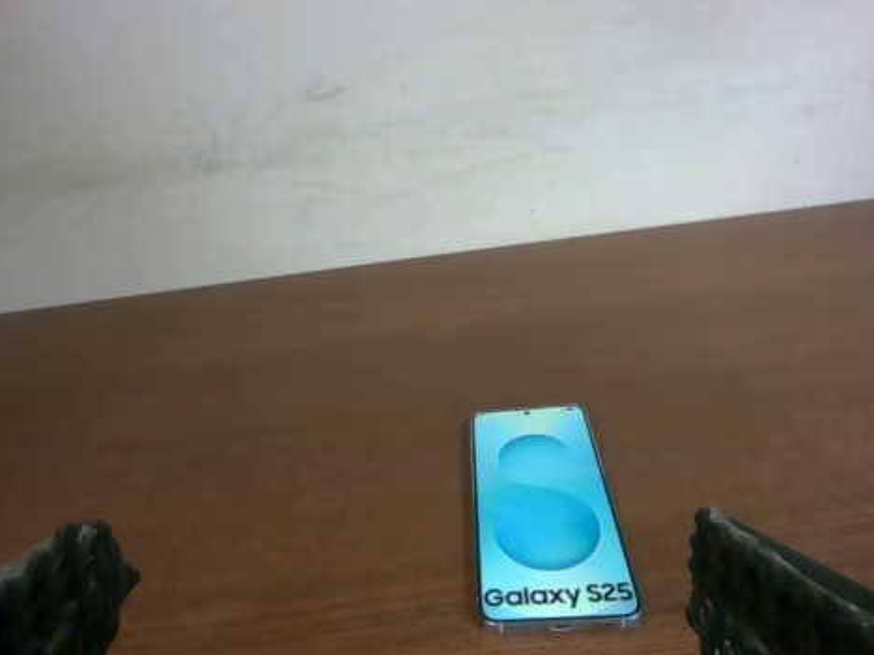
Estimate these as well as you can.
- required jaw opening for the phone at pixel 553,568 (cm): 6.8
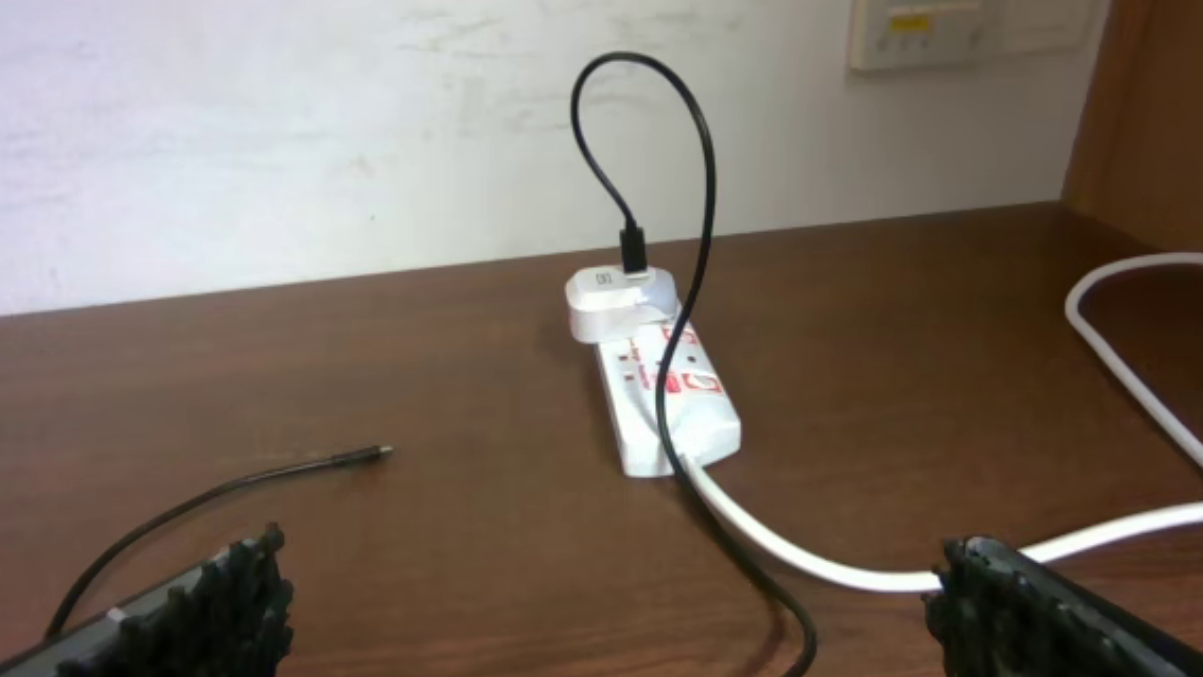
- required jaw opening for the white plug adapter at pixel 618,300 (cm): 4.5
